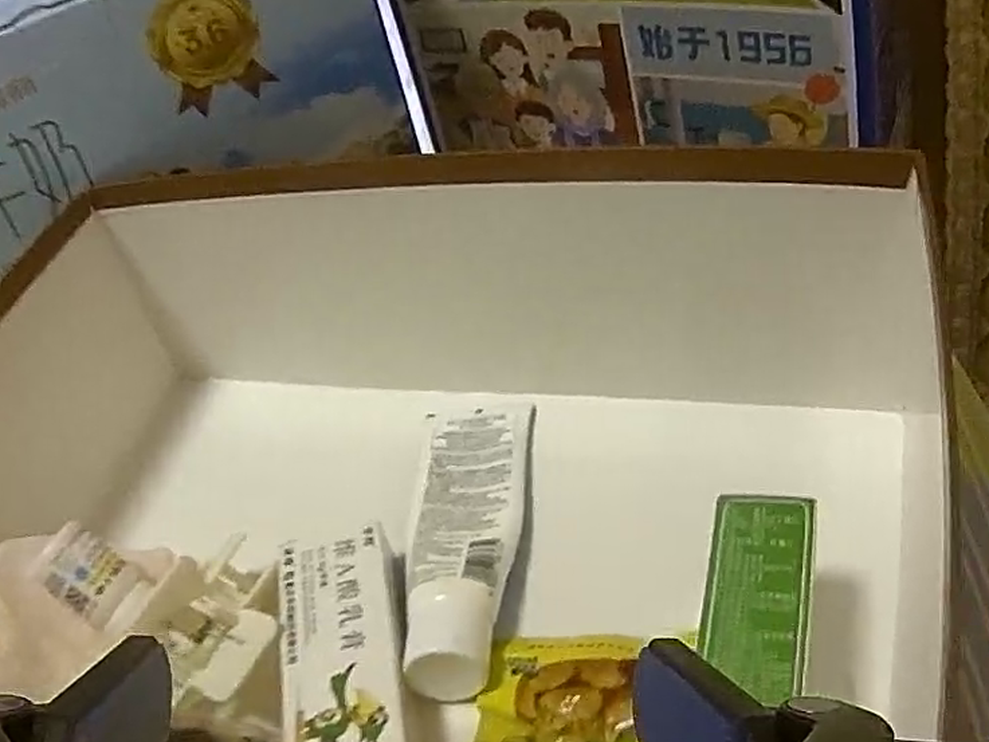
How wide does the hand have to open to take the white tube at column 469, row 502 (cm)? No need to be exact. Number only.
4
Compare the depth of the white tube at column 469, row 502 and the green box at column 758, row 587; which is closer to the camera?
green box
